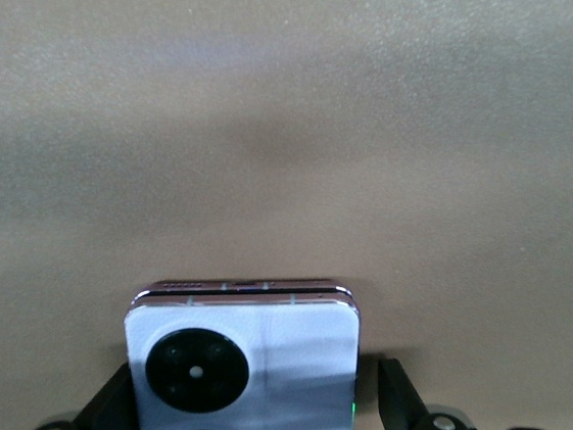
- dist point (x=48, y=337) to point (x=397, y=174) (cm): 13
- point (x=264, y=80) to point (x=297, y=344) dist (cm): 8
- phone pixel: (x=267, y=354)
